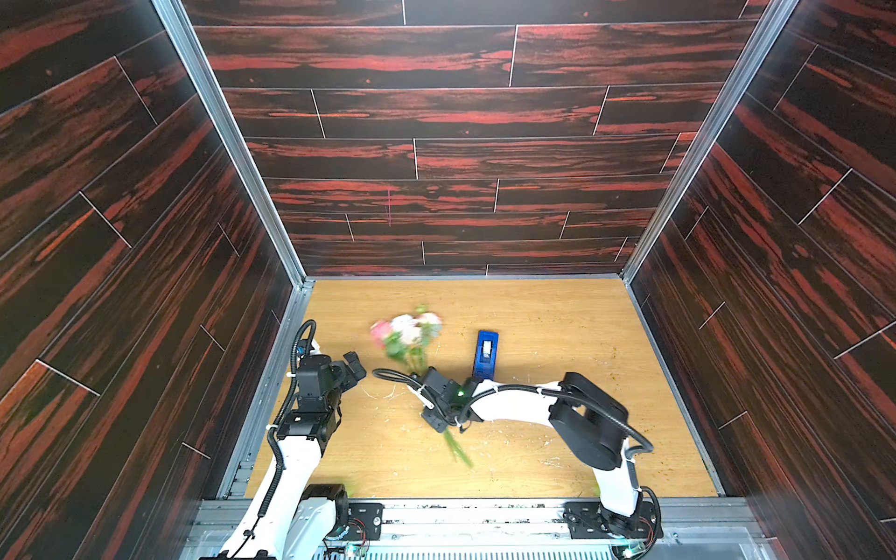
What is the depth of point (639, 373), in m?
0.99
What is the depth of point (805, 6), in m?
0.66
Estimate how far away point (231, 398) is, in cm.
88.8
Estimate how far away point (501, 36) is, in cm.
69.6
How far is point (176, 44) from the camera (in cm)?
69.9
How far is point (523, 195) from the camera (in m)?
0.99
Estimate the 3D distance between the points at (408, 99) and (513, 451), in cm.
88.2
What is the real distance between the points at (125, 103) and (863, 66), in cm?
122.2
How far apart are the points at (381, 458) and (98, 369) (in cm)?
56.5
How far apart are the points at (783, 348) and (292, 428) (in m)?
0.94
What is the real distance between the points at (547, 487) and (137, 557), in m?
0.81
